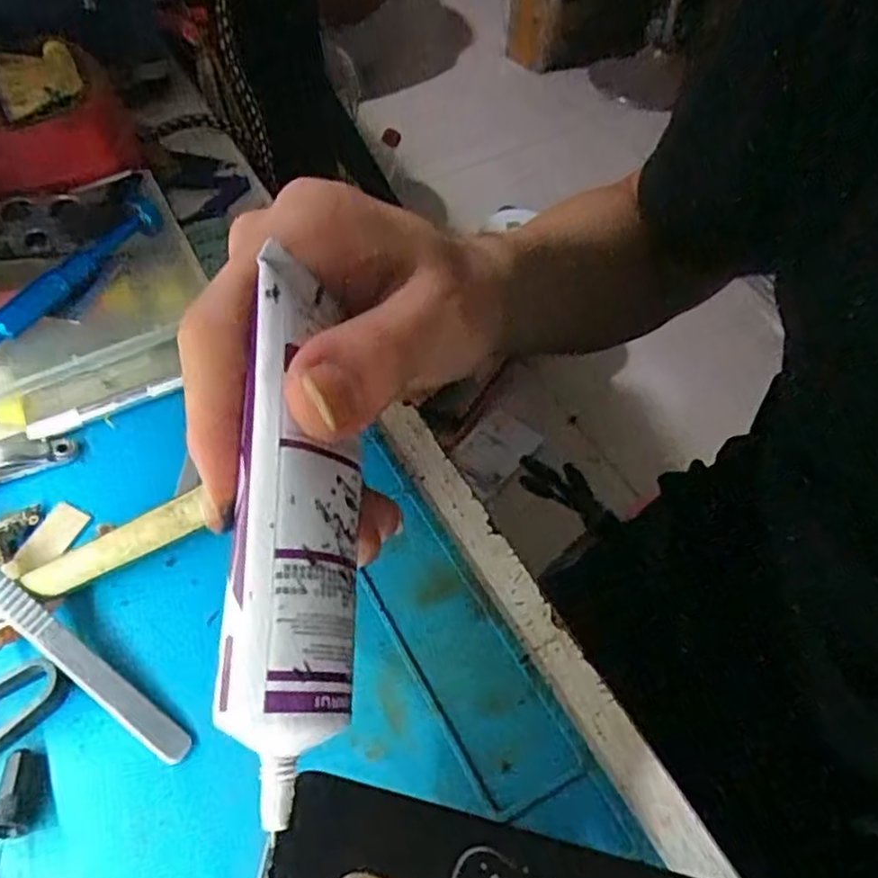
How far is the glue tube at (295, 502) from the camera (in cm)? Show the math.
Opposite edges: (303, 264), (280, 834)
Actual span ≈ 13.0 cm
Span in pixels = √((303 − 280)² + (834 − 264)²) = 570 px
Focal length ≈ 720 px
Depth = focal length × actual span / span in pixels = 720 × 13.0 / 570 = 16.4 cm
